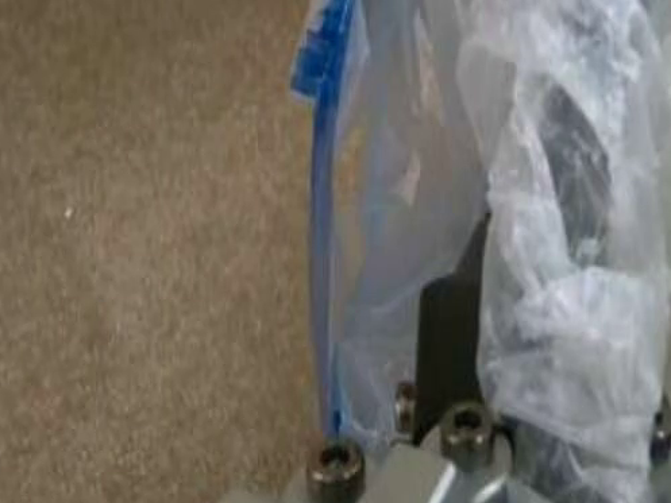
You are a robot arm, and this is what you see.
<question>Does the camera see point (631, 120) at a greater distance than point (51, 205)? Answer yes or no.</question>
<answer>No.</answer>
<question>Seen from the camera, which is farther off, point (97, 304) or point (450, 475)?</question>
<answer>point (97, 304)</answer>
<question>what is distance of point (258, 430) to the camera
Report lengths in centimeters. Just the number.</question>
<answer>43.4</answer>
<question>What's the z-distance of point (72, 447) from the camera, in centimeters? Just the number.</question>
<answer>42.7</answer>
